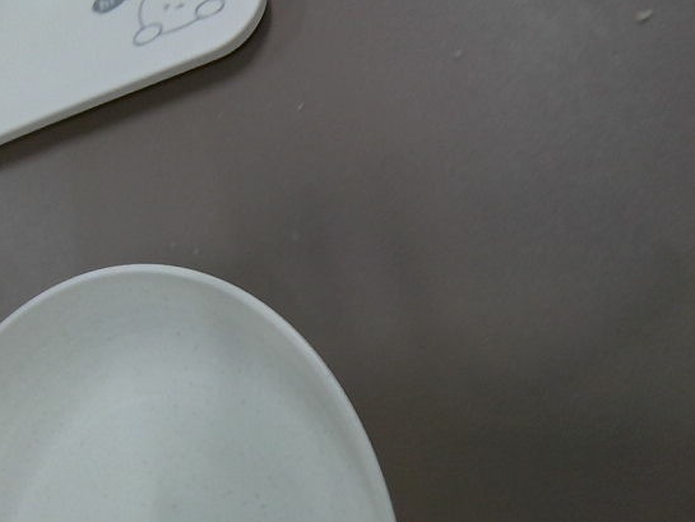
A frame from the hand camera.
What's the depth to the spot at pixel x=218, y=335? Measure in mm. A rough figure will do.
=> roughly 199mm
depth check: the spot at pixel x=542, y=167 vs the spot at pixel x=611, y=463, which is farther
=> the spot at pixel x=542, y=167
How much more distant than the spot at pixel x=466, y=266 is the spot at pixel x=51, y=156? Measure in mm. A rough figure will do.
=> roughly 99mm
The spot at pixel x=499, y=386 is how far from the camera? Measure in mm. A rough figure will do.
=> roughly 223mm
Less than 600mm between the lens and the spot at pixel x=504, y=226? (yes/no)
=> yes
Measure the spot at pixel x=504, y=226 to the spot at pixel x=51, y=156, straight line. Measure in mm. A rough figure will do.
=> roughly 258mm
